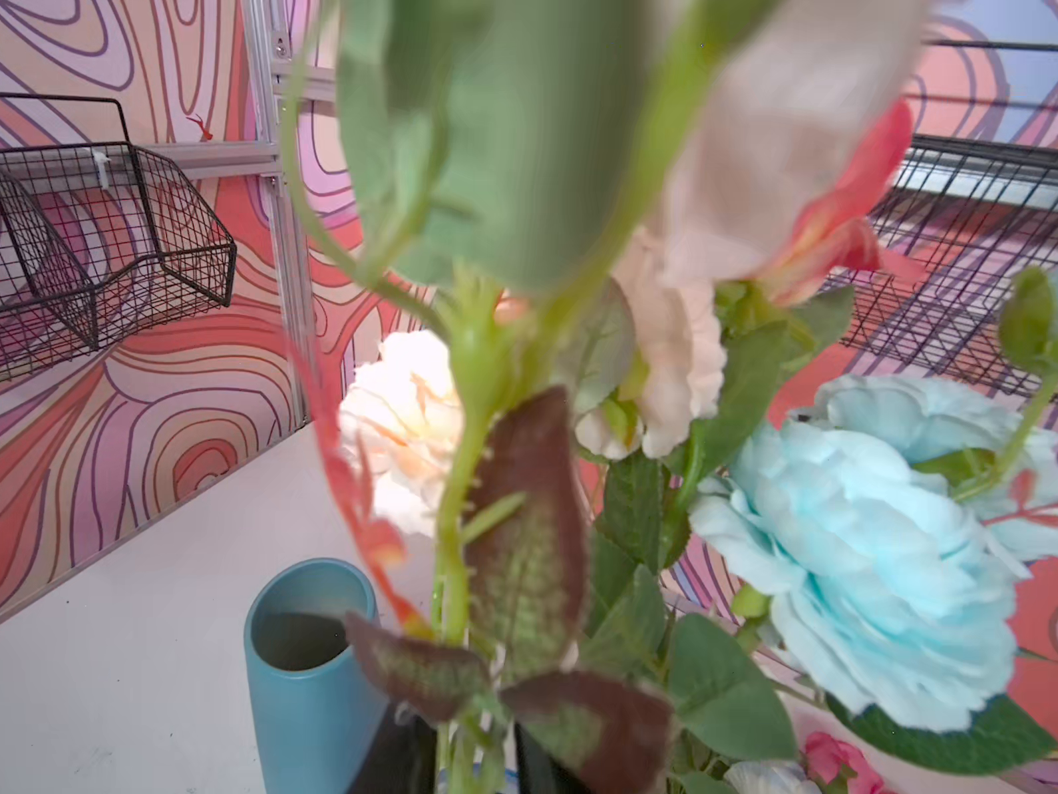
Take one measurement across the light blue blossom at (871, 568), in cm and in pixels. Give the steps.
True span: about 5.0 cm
Opposite edges: (786, 651), (946, 497)
Span in pixels = sqrt((946 - 786)^2 + (651 - 497)^2) = 222 px
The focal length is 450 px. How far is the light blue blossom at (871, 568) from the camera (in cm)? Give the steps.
Depth = focal length * true span / span in pixels = 450 * 5.0 / 222 = 10.1 cm
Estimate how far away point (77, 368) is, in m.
0.495
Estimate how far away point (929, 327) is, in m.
0.357
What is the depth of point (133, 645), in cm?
44.0
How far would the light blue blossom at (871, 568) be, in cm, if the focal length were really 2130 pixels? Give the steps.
Depth = focal length * true span / span in pixels = 2130 * 5.0 / 222 = 48.0 cm
